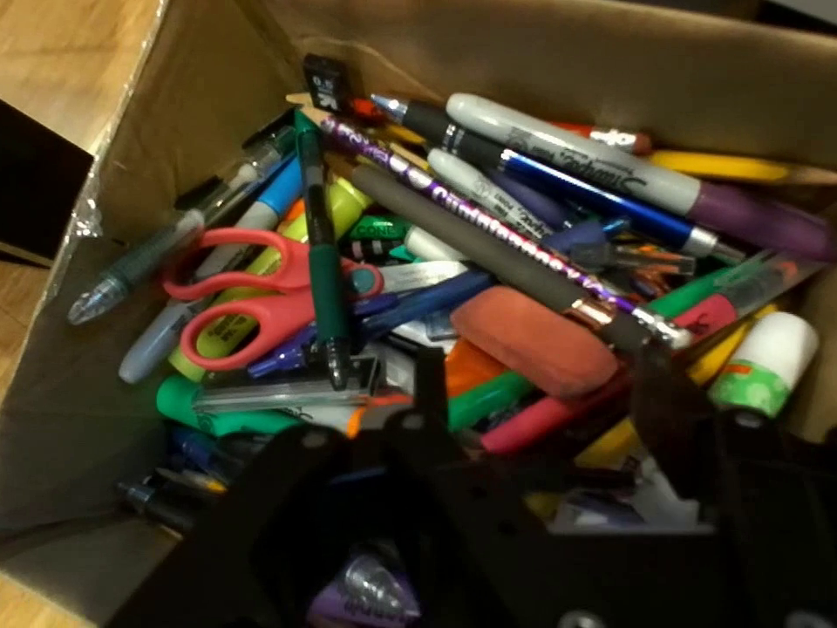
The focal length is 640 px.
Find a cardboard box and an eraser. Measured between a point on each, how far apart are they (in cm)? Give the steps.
Cardboard box: at (44, 411), depth: about 20.7 cm
Eraser: at (533, 339), depth: about 19.5 cm
Difference across the image: about 15.8 cm
Depth difference = 20.7 - 19.5 = 1.2 cm
Total distance = sqrt(difference across the image^2 + depth difference^2) = sqrt(15.8^2 + 1.2^2) = 15.8 cm
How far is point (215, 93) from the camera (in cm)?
23.4
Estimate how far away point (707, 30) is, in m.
0.16
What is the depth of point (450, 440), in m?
0.12
